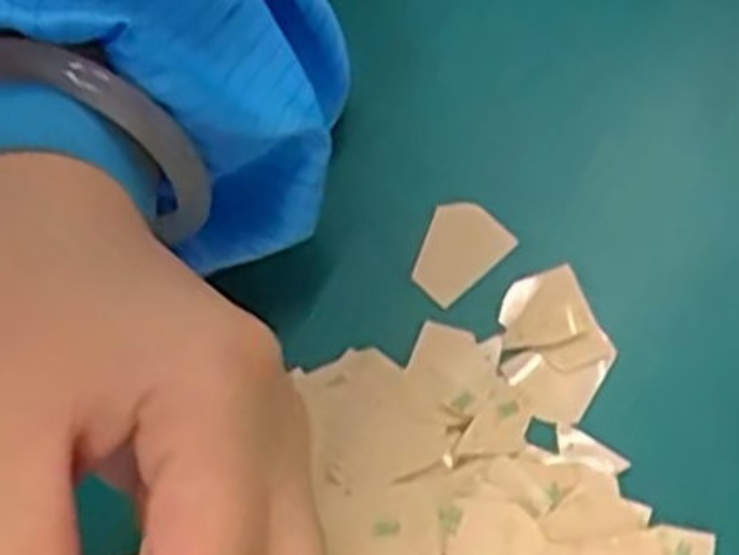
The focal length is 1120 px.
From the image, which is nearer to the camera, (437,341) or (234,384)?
(234,384)

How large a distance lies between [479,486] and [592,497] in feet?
0.094

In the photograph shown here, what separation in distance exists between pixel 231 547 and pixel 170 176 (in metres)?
0.106

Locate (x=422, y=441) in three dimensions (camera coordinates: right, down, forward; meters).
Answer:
(0.014, 0.042, 0.288)

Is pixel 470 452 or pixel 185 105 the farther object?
pixel 470 452

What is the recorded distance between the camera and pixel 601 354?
0.299 metres

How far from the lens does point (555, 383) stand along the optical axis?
29.9cm

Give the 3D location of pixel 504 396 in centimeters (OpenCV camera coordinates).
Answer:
(3.6, 3.2, 29.6)

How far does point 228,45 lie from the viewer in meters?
0.273

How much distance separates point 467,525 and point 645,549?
44 millimetres

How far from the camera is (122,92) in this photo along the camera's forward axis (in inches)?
9.89

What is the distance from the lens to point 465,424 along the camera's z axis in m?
0.291

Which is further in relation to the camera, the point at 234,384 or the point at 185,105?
the point at 185,105

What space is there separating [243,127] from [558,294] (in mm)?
100

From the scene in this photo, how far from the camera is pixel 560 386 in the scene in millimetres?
299

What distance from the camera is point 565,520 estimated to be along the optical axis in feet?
0.902

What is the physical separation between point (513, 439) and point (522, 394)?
1.3cm

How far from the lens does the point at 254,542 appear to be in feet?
0.613

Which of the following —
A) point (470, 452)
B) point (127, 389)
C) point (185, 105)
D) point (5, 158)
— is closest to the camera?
point (127, 389)

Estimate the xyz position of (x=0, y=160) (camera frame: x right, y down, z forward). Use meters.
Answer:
(-0.074, -0.023, 0.230)

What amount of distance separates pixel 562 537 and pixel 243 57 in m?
0.140

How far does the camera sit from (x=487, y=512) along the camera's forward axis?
27.5 centimetres

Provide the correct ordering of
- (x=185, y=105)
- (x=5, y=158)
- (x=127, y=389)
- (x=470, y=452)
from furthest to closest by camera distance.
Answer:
(x=470, y=452) > (x=185, y=105) > (x=5, y=158) > (x=127, y=389)
